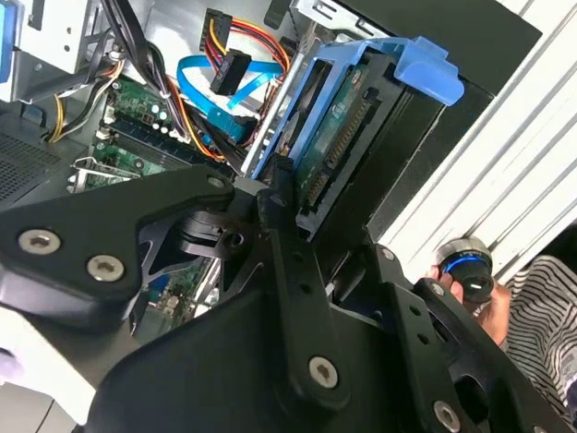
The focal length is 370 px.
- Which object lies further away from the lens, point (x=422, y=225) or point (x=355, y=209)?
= point (x=422, y=225)
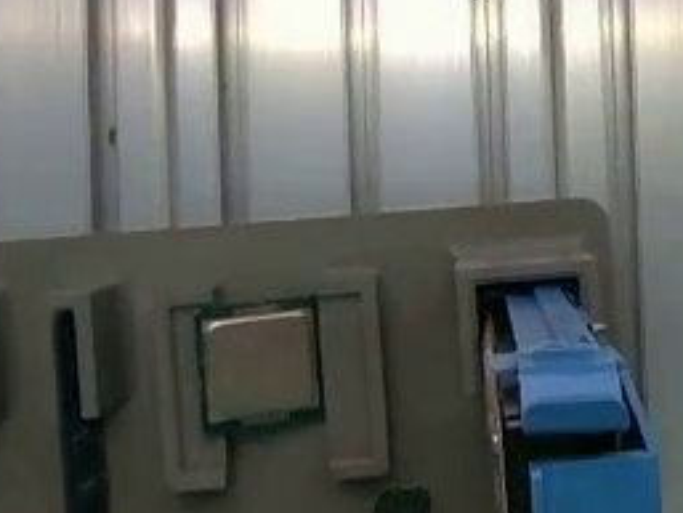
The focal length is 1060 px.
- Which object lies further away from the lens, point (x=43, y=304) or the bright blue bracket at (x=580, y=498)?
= point (x=43, y=304)
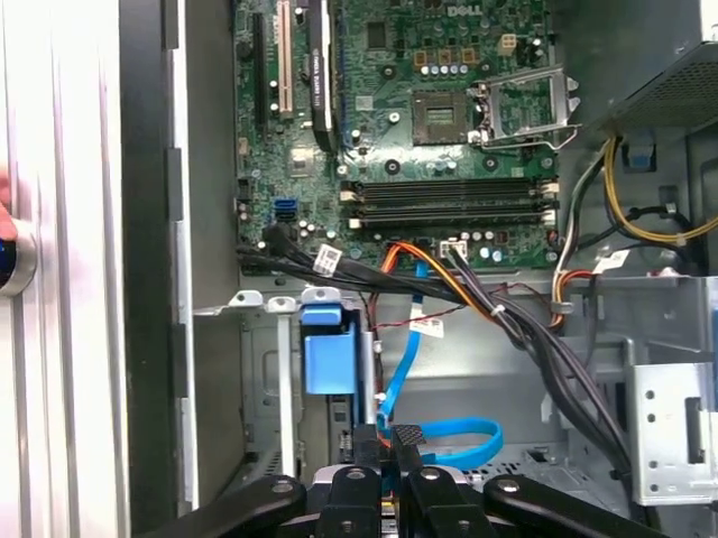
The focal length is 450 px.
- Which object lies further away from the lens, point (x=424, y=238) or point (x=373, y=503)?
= point (x=424, y=238)
